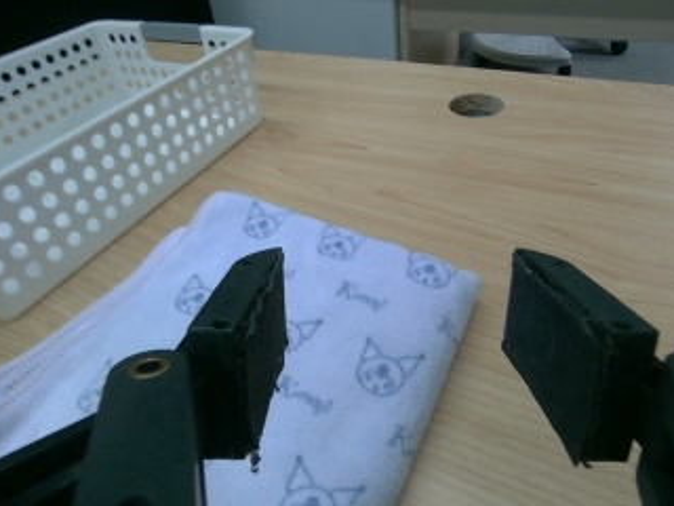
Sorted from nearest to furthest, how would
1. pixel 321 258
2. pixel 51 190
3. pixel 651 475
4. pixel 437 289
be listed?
pixel 651 475, pixel 437 289, pixel 321 258, pixel 51 190

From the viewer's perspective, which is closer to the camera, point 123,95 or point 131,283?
point 131,283

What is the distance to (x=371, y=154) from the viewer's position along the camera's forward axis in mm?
372

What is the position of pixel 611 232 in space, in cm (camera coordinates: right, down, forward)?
(16.8, -1.2, 27.1)

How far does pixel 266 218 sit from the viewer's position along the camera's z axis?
274 millimetres

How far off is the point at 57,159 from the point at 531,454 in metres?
0.294

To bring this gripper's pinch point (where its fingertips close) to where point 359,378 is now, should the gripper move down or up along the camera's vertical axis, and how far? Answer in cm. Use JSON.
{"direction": "down", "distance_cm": 4.7}

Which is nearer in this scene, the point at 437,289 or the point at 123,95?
the point at 437,289

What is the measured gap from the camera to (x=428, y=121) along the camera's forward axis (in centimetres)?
40.3

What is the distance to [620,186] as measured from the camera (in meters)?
0.303

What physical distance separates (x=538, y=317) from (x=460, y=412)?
131 mm

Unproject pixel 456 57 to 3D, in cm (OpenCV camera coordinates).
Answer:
(49.9, -81.5, 188.7)

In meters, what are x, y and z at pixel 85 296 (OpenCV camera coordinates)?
(-0.156, 0.027, 0.291)

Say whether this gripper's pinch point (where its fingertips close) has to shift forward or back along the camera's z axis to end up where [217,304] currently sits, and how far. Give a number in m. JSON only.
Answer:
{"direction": "back", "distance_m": 0.034}

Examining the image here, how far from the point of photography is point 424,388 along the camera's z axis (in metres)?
0.190

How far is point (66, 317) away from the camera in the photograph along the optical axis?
0.280 m

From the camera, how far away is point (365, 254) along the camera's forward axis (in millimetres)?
242

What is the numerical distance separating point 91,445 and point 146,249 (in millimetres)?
284

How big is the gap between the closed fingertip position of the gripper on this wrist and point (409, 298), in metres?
0.109

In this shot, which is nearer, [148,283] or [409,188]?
[148,283]

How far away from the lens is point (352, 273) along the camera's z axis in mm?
235

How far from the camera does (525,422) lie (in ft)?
0.634

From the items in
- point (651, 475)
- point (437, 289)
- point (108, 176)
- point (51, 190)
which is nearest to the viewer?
point (651, 475)

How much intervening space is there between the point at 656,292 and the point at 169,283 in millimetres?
259

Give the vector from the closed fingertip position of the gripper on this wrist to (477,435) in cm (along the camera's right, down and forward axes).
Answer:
(4.6, 7.1, 8.0)

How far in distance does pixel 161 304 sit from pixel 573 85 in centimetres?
40.8

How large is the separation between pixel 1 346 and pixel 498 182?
12.95 inches
